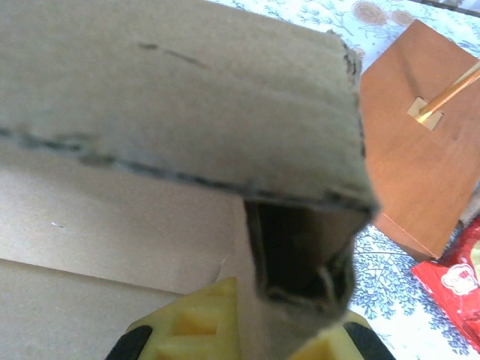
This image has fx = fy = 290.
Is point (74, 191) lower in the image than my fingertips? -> no
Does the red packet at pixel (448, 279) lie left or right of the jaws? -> right
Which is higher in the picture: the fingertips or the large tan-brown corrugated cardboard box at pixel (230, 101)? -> the large tan-brown corrugated cardboard box at pixel (230, 101)
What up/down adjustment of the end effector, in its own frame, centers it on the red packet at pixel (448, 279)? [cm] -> down by 6.3 cm
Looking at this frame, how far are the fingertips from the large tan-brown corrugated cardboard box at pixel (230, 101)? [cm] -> roughly 6.3 cm
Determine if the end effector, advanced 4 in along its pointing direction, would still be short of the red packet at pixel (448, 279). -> no
